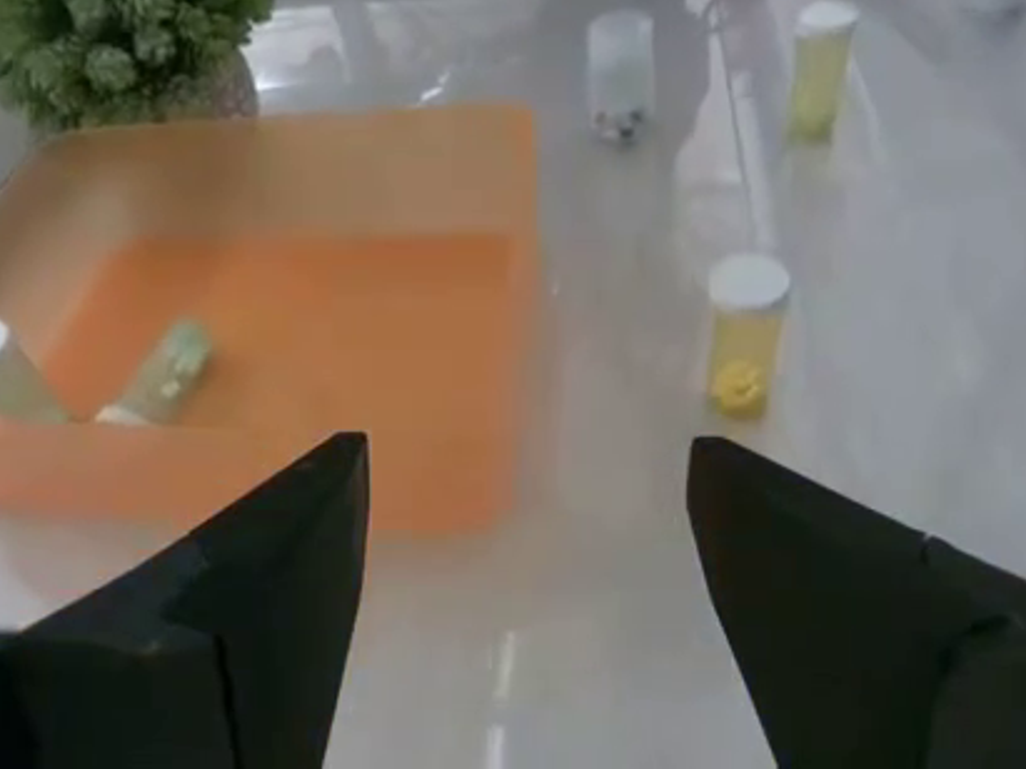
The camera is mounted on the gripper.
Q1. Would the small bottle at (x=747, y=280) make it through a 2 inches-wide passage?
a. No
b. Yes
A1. b.

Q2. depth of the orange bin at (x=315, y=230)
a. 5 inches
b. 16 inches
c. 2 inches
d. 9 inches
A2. b.

